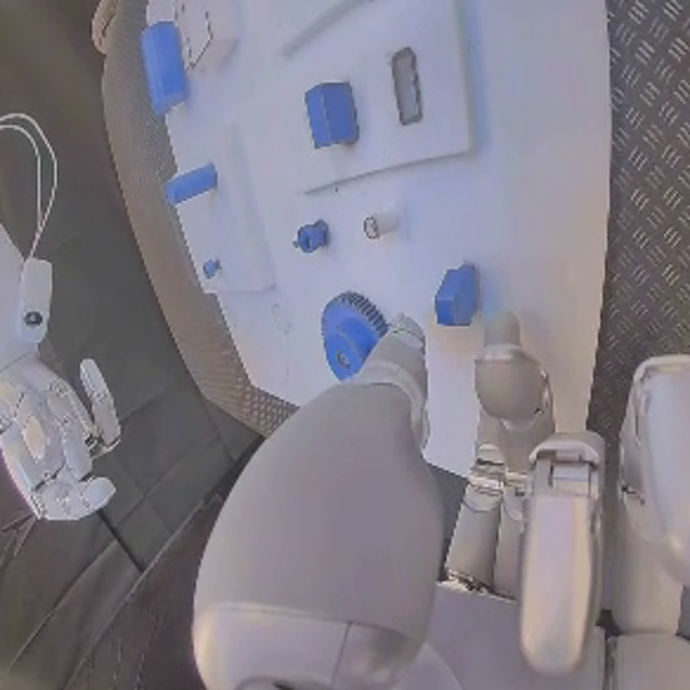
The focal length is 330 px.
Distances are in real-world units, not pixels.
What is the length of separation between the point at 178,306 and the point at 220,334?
0.506 feet

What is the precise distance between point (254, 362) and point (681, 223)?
37.9 cm

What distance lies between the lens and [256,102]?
0.192m

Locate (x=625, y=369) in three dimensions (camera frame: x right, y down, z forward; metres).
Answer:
(0.115, 0.005, 0.100)

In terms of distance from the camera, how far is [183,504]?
3.925ft

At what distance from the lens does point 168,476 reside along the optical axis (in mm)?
1141

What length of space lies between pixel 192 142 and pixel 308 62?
17.2 centimetres

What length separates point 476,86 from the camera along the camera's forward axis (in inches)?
4.02

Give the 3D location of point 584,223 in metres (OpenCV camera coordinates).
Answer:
(0.082, -0.039, 0.091)

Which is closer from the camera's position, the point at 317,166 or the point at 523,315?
the point at 523,315

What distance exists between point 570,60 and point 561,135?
2.2cm

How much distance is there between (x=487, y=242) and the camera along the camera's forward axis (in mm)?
125

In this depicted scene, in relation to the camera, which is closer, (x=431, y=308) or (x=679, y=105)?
(x=679, y=105)

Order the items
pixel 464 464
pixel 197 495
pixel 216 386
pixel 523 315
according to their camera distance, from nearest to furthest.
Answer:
pixel 523 315
pixel 464 464
pixel 216 386
pixel 197 495

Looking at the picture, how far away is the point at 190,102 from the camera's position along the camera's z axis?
254 millimetres

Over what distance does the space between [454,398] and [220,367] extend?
0.394m

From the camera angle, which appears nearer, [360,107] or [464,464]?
[360,107]

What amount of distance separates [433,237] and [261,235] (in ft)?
0.484

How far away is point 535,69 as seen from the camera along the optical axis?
8.5 centimetres

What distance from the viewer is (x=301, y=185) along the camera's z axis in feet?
0.626

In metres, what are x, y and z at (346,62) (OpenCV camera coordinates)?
(-0.006, -0.104, 0.132)

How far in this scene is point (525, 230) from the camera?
0.362 ft

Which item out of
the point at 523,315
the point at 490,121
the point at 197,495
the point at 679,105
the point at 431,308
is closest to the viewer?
the point at 679,105
